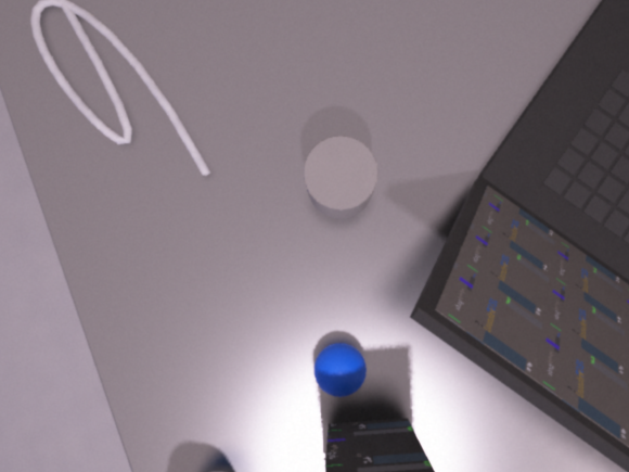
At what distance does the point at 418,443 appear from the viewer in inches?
18.31

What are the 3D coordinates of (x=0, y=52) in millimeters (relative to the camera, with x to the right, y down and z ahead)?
(-250, -146, 583)

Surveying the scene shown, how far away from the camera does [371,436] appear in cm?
49.6

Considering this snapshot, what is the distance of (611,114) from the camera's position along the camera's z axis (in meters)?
0.550

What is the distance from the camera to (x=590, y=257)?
1.759ft

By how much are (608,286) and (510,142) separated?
5.24 inches

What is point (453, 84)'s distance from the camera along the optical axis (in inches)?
22.41

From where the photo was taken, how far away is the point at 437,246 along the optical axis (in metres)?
0.561

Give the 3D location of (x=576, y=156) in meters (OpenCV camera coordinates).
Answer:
(0.205, -0.062, 0.549)

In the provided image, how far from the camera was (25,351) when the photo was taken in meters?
1.420

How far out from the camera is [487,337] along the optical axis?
37.9 centimetres

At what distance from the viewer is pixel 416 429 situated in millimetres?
552

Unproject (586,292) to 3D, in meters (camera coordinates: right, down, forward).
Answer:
(0.188, 0.039, 0.485)
